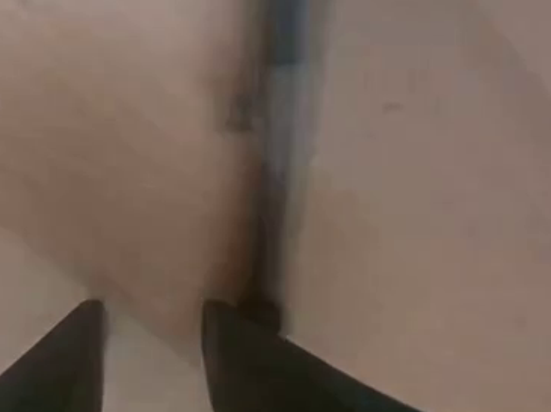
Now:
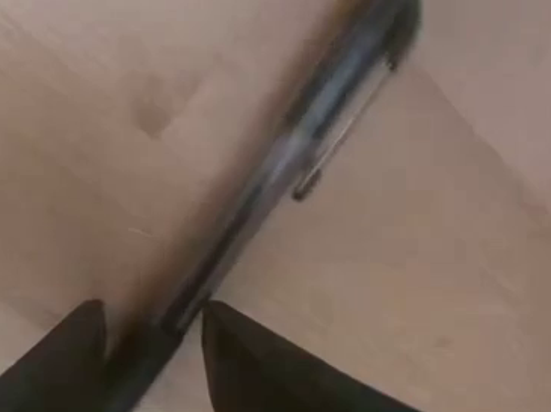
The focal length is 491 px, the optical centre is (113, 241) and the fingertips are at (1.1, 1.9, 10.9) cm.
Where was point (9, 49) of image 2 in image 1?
[76, 13]
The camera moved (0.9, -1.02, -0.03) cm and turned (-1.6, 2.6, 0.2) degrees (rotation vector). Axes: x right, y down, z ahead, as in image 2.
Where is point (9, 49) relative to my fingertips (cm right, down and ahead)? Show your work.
In image 1: (76, 13)
Lens distortion: small
With the camera's turn undone = (76, 13) rotated by (1.6, -2.6, -0.2) degrees = (52, -5)
Disparity in y = -5 − 49 = -54 px
Pixels from centre = -5 − 241 = -246 px
Depth = (focal length × move down − pixels from centre × move ahead) / disparity = (491 × (-1.02) − (-246) × (-0.03)) / (-54) = (-500.82 − 7.38) / (-54) = -508.2 / (-54) = 9.4 cm
Right of the camera = (x − centre x) × depth / focal length = (9 − 113) × 9.4 / 491 = -2.0 cm
Down from the camera = (y − centre y) × depth / focal length = (49 − 241) × 9.4 / 491 = -3.7 cm
From the fingertips = (right, down, depth) − fingertips = (-2.0, -3.7, 9.4) − (1.1, 1.9, 10.9) = (-3.1, -5.6, -1.5) cm
Between the fingers? no
